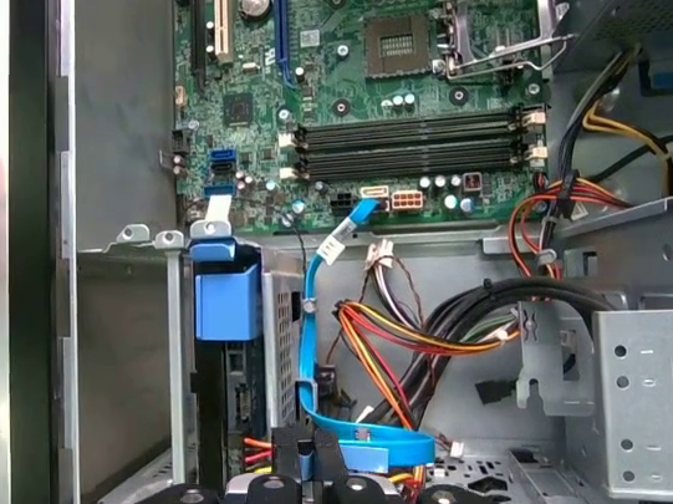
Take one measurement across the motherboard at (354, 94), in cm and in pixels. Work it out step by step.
True size ~ 24.2 cm
Endpoints: (174, 94), (545, 94)
Size in pixels = 545 - 174 = 371 px
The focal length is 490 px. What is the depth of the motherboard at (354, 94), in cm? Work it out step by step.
Distance = focal length * true size / size in pixels = 490 * 24.2 / 371 = 32.0 cm
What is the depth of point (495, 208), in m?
0.303
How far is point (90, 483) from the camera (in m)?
0.226
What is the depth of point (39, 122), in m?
0.198
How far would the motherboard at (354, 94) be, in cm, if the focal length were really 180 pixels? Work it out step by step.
Distance = focal length * true size / size in pixels = 180 * 24.2 / 371 = 11.7 cm
